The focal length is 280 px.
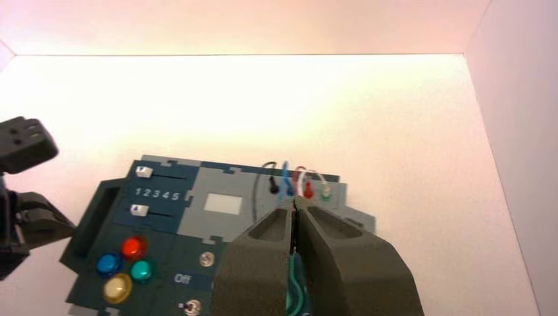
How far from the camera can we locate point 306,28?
573mm

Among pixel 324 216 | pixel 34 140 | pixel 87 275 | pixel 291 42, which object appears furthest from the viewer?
pixel 291 42

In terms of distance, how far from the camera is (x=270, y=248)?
8.1 cm

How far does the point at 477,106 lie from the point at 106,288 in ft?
2.109

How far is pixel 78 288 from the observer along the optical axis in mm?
336

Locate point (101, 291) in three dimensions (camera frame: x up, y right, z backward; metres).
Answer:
(-0.158, -0.206, -0.330)

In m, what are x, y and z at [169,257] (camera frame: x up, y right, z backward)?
(-0.120, -0.129, -0.342)

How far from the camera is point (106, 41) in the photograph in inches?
26.42

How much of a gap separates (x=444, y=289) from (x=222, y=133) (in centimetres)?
43.1

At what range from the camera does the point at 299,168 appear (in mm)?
480

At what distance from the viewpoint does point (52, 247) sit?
0.459 metres

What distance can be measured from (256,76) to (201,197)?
1.083 feet

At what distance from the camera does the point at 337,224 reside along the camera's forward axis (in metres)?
0.101

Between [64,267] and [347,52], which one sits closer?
[64,267]

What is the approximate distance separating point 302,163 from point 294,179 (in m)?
0.107

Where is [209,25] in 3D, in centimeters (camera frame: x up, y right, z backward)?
(28.8, -14.0, -59.7)

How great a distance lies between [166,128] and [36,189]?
0.263 m

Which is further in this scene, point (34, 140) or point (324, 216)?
point (34, 140)

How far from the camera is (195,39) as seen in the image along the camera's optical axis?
63.1 centimetres

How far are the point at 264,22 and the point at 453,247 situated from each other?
52.1cm

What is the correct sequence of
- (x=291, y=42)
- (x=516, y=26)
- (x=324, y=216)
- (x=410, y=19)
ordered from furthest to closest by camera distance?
(x=291, y=42)
(x=410, y=19)
(x=516, y=26)
(x=324, y=216)

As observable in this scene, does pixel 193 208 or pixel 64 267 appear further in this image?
pixel 64 267

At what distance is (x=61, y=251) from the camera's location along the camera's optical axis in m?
0.453
